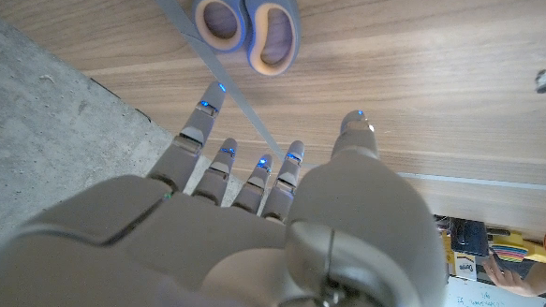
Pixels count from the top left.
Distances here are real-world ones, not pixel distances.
The segment joining the point at [307, 99] and the point at [221, 2] has a length of 117 millimeters.
The point at [96, 113] lies at roughly 307 millimeters from the camera.
In terms of distance to the camera, between the point at [307, 99] and the point at [277, 125] the larger belongs to the point at [277, 125].
In camera coordinates, the point at [221, 2] has a depth of 138 millimeters.
